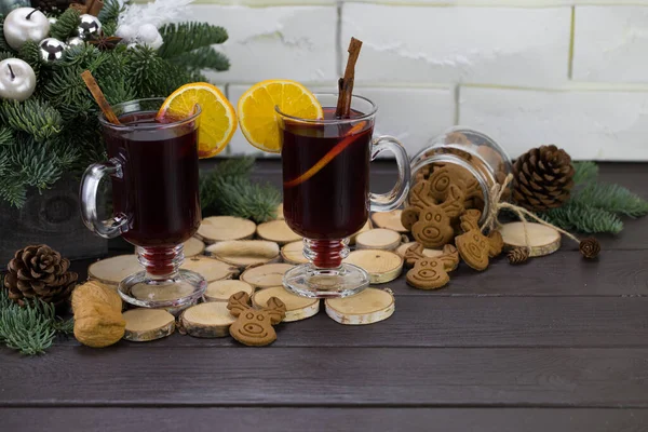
* **camera depth of the second glass mug of mulled wine at (149,200):** 96 centimetres
* **width (the second glass mug of mulled wine at (149,200)):** 8 centimetres
* **the orange slice at (267,115) span across:** 6 centimetres
* **the glass jar at (467,160) real width:** 8 centimetres
* **sensor-to-orange slice at (267,115) distance:** 98 centimetres
